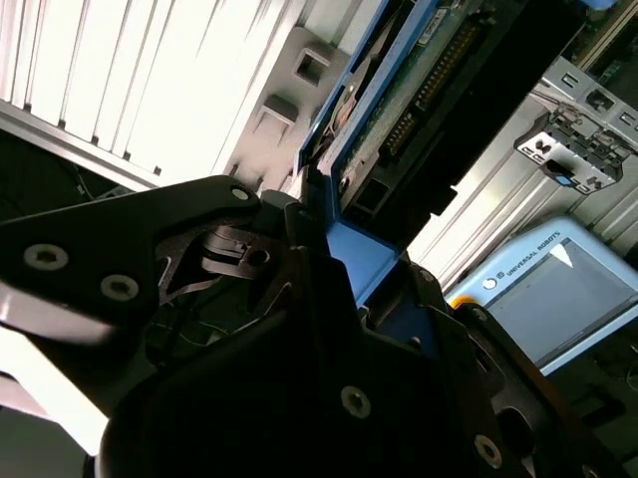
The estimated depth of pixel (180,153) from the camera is 47.8 cm.
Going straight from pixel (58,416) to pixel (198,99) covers 42.9 cm.
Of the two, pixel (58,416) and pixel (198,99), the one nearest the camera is pixel (58,416).
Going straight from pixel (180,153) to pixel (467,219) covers 37.0 cm.
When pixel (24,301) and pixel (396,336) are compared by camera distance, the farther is pixel (396,336).
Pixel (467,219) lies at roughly 51.1 cm from the camera.
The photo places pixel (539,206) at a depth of 49.9 cm.
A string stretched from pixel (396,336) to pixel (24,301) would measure 8.8 cm.
